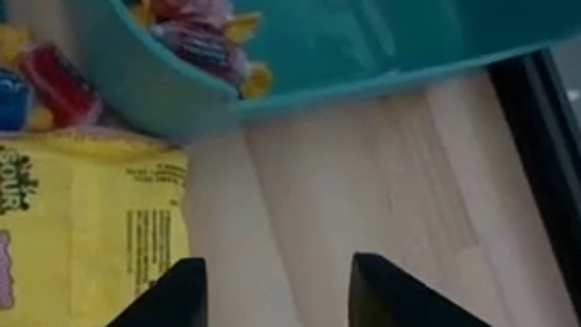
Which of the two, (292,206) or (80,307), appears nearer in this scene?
(80,307)

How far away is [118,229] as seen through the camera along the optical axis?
0.223 meters

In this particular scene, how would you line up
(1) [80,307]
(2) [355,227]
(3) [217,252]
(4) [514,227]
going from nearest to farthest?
(1) [80,307] < (3) [217,252] < (2) [355,227] < (4) [514,227]

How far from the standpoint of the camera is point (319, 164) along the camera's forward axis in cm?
28.1

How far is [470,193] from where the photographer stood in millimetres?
311

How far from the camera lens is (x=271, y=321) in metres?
0.251

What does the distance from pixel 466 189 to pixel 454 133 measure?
0.026 m

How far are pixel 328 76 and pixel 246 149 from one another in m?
0.050

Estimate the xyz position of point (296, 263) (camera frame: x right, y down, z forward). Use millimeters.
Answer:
(2, 38, 263)

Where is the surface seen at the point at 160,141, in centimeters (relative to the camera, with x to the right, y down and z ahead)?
(-4.7, -0.8, 24.1)

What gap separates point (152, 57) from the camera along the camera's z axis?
176mm

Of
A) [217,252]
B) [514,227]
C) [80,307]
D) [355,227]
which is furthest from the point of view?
[514,227]

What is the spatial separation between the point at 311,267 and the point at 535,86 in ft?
0.447

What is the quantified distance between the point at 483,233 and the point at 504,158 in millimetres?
40

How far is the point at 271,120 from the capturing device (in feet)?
0.909

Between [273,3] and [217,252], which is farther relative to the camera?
[273,3]

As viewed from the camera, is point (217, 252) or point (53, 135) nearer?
point (53, 135)

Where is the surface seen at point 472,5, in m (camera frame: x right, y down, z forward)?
(0.081, -0.071, 0.323)

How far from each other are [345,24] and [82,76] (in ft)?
0.395

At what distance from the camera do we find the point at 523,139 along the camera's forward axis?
32.6cm

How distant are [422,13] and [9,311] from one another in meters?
0.220

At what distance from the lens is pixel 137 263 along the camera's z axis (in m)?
0.224

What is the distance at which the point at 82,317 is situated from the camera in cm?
21.5
